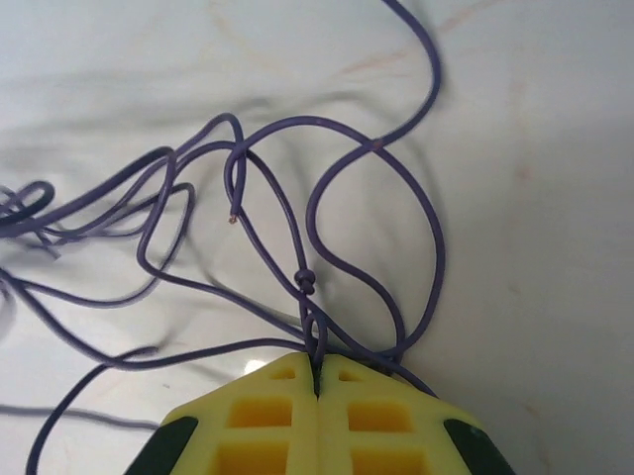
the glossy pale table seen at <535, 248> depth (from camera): 7.6 cm
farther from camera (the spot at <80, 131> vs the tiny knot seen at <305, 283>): the spot at <80, 131>
